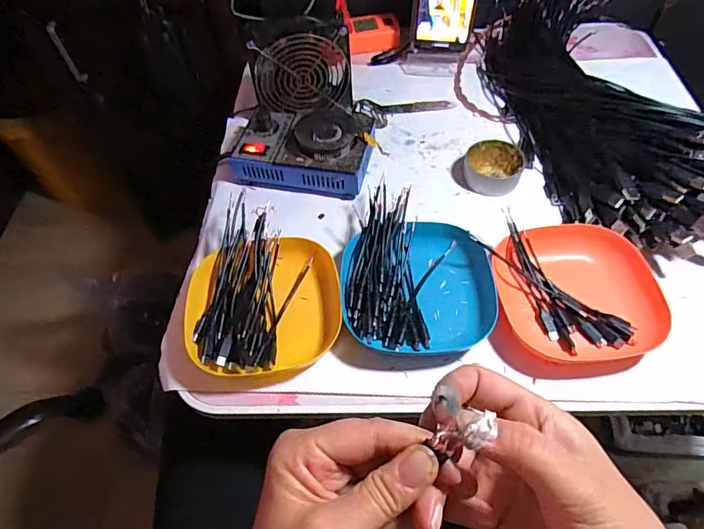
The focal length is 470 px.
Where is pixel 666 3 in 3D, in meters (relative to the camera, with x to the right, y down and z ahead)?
(0.458, -0.380, 0.690)

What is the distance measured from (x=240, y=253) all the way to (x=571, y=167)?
1.176 feet

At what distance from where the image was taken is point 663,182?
0.443m

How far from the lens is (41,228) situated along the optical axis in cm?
129.3

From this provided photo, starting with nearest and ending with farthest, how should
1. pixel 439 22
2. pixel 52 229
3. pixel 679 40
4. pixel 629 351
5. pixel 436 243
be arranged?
pixel 629 351, pixel 436 243, pixel 439 22, pixel 679 40, pixel 52 229

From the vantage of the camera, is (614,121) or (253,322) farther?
(614,121)

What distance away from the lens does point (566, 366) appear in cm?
40.7

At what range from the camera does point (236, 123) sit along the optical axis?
0.623 metres

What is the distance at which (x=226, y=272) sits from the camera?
18.05 inches

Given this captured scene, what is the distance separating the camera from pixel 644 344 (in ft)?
1.328

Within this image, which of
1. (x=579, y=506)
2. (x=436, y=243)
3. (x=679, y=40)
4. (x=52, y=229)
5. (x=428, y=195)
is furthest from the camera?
(x=52, y=229)

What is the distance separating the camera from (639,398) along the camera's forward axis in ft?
1.276

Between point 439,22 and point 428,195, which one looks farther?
point 439,22

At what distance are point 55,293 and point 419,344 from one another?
122.8cm

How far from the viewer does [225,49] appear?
0.758 m

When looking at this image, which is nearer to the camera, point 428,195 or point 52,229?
point 428,195

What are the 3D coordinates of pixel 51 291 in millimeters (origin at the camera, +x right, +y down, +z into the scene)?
(-815, 72, 1285)

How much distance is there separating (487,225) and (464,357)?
15.8 centimetres

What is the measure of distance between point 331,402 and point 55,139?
1095 millimetres

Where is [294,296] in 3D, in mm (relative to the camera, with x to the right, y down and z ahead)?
(-55, 31, 457)

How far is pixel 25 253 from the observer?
126.2 cm

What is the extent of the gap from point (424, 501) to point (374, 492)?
0.076ft

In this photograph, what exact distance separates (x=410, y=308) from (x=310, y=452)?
0.237 meters
